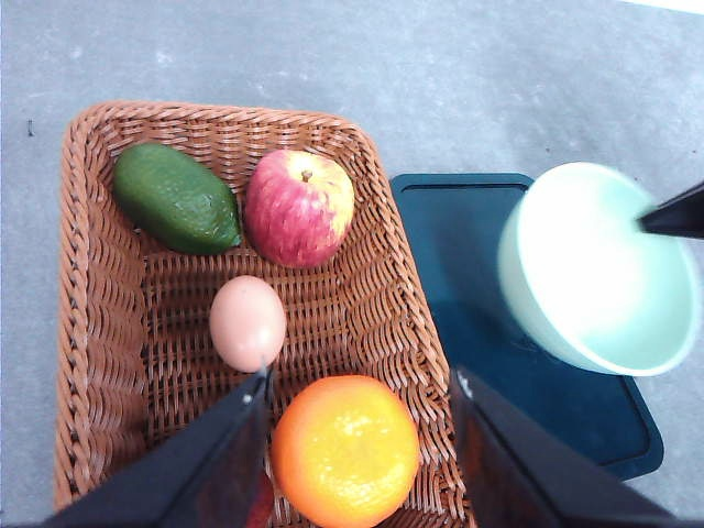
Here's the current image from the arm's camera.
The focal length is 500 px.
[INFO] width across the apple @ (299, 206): 6.6 cm.
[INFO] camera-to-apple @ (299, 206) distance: 29.8 cm.
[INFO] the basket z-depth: 28.7 cm.
